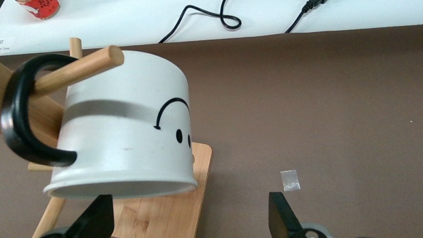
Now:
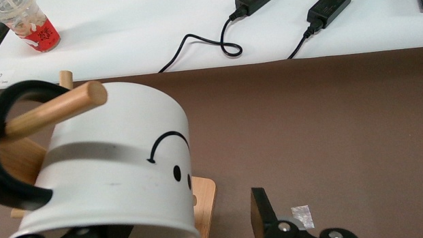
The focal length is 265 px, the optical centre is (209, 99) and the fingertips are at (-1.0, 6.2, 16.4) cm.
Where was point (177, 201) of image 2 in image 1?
[179, 160]
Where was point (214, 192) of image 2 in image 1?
[210, 157]
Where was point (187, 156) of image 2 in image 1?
[188, 121]
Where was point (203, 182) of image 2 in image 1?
[200, 147]
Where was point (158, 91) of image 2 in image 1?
[163, 59]
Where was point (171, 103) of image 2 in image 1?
[175, 71]
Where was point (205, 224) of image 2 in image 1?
[201, 183]
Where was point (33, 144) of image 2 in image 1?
[54, 102]
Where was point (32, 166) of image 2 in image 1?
[53, 121]
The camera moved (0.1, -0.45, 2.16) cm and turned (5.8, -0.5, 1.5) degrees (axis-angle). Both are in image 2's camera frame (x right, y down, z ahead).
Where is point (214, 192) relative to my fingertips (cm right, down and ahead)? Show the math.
Match in image 1: (210, 157)
Lens distortion: small
Without the rotation = (210, 157) rotated by (-5.8, 0.5, -1.5) degrees = (214, 186)
Disparity in y = 186 − 192 = -6 px, too small to triangulate
Estimated depth ≈ 38.7 cm
Right of the camera = (x − centre x) × depth ÷ focal length = (214 − 209) × 38.7 ÷ 265 = 0.7 cm
Down from the camera = (y − centre y) × depth ÷ focal length = (192 − 99) × 38.7 ÷ 265 = 13.6 cm
Offset = (right, down, depth) − fingertips = (0.7, 13.6, 38.7) − (-1.0, 6.2, 16.4) = (1.7, 7.4, 22.3) cm
Would the fingertips close on that exact spot? no
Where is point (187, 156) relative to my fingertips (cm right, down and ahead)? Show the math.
Match in image 1: (188, 121)
Lens distortion: small, but there's too little parallax to triangulate reliably
Estimated depth ≈ 16.4 cm
Right of the camera = (x − centre x) × depth ÷ focal length = (187 − 209) × 16.4 ÷ 265 = -1.4 cm
Down from the camera = (y − centre y) × depth ÷ focal length = (156 − 99) × 16.4 ÷ 265 = 3.5 cm
Offset = (right, down, depth) − fingertips = (-1.4, 3.5, 16.4) − (-1.0, 6.2, 16.4) = (-0.4, -2.7, 0.0) cm
Would the fingertips close on that exact spot? no
